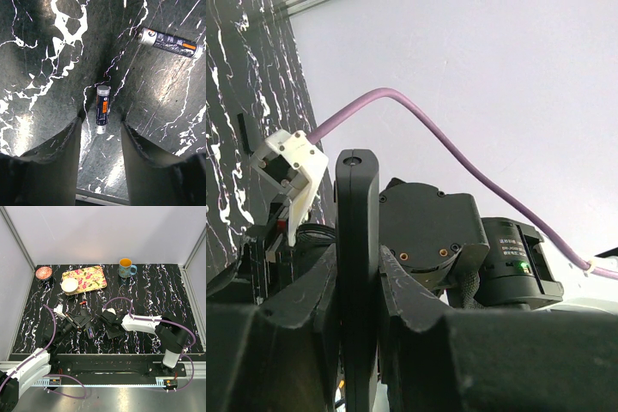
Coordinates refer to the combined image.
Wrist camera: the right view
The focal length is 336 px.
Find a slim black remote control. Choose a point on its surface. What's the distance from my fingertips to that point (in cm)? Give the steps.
Where the fingertips would meet: pixel (358, 252), depth ≈ 14.9 cm
Slim black remote control: pixel (357, 223), depth ≈ 9.3 cm
Forward = object depth - fingertip depth = 9.3 - 14.9 = -5.6 cm
Right of the fingertips ≈ 0.0 cm
Down from the fingertips ≈ -1.5 cm
Total distance = √(forward² + right² + down²) = √((-5.6)² + 0.0² + (-1.5)²) = 5.8 cm
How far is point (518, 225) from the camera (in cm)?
27.3
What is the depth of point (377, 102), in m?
0.84
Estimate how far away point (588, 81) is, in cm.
73.4
